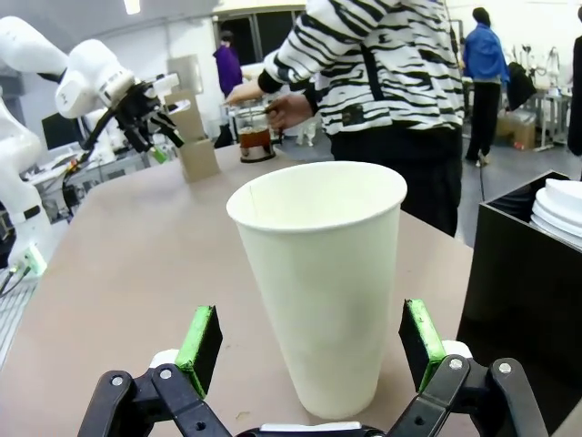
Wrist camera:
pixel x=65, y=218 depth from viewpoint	211.9 centimeters.
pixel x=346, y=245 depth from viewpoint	13.2 centimeters.
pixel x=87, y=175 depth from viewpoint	199.5 centimeters.
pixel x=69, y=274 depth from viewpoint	45.7 centimeters.
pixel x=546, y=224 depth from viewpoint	15.5 centimeters.
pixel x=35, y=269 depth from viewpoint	72.1 centimeters.
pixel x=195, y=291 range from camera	37.7 centimeters.
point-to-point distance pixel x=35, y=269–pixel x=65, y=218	173.3 centimeters.
